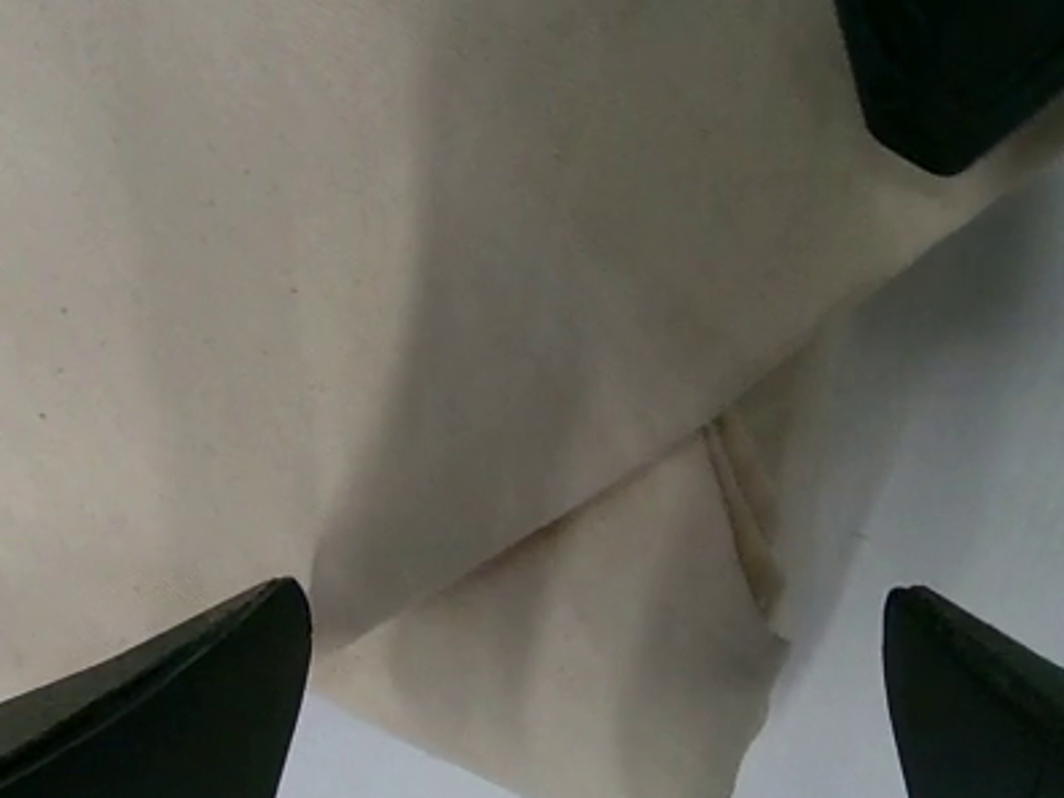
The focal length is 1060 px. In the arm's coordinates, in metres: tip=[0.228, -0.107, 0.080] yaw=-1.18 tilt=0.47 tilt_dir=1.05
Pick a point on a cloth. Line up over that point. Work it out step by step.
Cloth: pixel (326, 205)
Going straight down, the gripper lands at: (627, 557)
Offset right in the image ≈ -0.045 m
Offset up in the image ≈ 0.050 m
Image right, in the arm's axes = (cos(yaw), sin(yaw)) = (cos(-1.18), sin(-1.18)) = (0.381, -0.925)
Image up, in the arm's axes = (-sin(yaw), cos(yaw)) = (0.925, 0.381)
Move = offset right · image right + offset up · image up = -0.045 · (0.381, -0.925) + 0.050 · (0.925, 0.381) = (0.029, 0.061) m
Target = tip + move = (0.228, -0.107) + (0.029, 0.061) = (0.257, -0.046) m
Distance to move = √(0.029² + 0.061²) = 0.068 m
Lined up before moving (within 0.02 m)? 0.068 ≥ 0.02, so no
